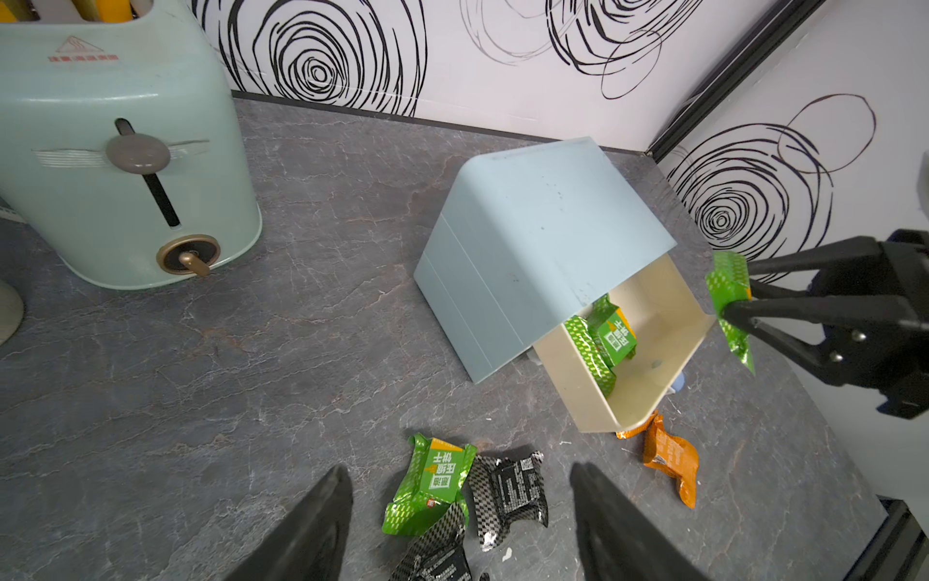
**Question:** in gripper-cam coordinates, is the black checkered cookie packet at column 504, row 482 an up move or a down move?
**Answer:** down

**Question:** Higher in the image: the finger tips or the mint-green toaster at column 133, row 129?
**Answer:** the mint-green toaster at column 133, row 129

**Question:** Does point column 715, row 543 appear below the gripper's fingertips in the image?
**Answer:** yes

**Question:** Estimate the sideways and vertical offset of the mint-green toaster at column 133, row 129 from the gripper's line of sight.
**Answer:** left: 0.17m, then up: 0.08m

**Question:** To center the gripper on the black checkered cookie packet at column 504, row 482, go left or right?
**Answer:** right

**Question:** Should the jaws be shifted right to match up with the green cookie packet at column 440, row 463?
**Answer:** no

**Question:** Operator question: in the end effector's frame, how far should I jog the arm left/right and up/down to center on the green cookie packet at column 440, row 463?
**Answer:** left: 0.02m, then down: 0.16m

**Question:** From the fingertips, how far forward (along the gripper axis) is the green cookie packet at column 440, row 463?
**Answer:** 0.12m

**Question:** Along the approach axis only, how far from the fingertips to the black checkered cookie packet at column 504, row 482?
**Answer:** 0.12m

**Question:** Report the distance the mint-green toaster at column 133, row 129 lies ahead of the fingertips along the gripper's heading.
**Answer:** 0.13m

